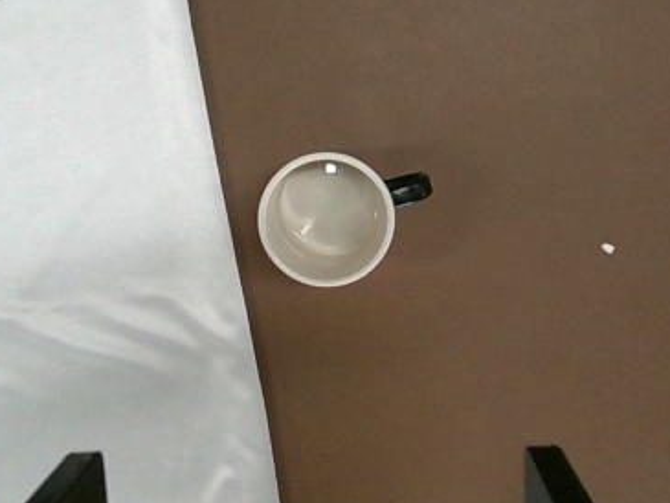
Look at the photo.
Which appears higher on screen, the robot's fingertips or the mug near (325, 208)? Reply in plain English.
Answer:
The mug near (325, 208) is higher in the picture.
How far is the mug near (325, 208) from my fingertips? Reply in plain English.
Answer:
About 418 millimetres straight-line.
